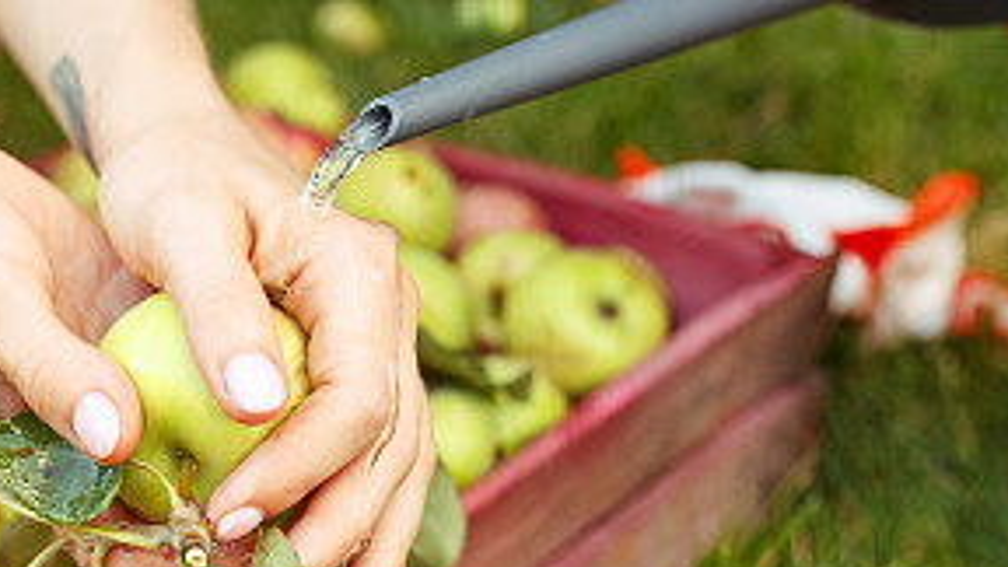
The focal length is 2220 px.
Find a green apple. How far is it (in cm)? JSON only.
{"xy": [187, 407], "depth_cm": 60.5}
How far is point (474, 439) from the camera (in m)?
0.811
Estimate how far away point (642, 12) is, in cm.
63.8
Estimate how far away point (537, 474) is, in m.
0.818
